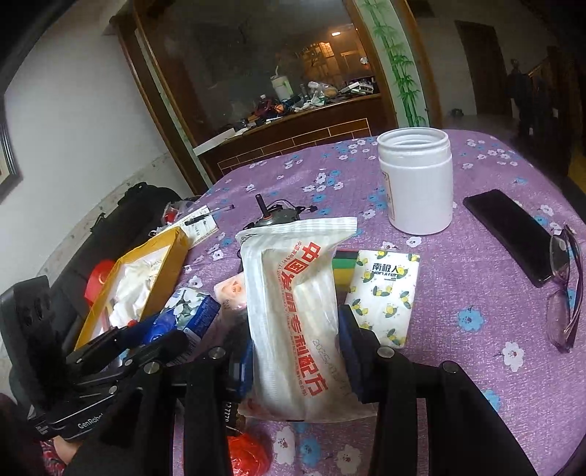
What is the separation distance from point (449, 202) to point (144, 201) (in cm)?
156.3

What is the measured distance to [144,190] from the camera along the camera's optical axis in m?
1.211

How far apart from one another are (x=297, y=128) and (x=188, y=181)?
0.995 meters

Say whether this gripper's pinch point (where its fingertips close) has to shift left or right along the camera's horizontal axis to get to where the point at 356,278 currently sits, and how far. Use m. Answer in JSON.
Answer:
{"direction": "right", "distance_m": 0.044}

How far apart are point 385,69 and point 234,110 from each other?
38.13 inches

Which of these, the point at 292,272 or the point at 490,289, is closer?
the point at 292,272

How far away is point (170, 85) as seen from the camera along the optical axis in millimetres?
1010

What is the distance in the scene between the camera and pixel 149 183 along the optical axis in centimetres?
142.0

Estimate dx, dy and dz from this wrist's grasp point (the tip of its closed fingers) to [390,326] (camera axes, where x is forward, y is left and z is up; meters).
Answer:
(0.012, -0.063, -0.015)

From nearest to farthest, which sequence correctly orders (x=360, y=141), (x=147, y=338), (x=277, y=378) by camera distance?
(x=277, y=378), (x=147, y=338), (x=360, y=141)

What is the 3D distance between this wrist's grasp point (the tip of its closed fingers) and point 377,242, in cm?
14.9

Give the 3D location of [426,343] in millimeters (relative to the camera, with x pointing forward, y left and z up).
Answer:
(142, -98, -70)

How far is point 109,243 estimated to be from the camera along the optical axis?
96.9cm

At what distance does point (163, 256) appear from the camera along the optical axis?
14.47 inches

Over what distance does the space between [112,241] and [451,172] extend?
148.0cm

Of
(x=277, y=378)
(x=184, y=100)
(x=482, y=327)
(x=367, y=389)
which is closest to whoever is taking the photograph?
(x=367, y=389)

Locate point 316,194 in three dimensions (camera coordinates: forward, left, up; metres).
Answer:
(0.386, -0.031, 0.101)

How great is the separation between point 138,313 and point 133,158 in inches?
64.92

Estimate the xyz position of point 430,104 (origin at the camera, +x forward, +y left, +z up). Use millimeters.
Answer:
(817, -669, 754)

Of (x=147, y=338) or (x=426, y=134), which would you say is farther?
(x=426, y=134)

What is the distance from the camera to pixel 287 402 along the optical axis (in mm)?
80

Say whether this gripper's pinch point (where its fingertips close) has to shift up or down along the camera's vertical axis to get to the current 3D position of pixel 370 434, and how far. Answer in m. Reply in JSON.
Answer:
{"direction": "down", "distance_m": 0.084}

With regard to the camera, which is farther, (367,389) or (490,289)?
(490,289)

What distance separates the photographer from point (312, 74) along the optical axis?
950 mm

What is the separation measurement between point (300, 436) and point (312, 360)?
0.085m

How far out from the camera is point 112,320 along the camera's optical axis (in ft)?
0.824

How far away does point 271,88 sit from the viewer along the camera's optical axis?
1.074m
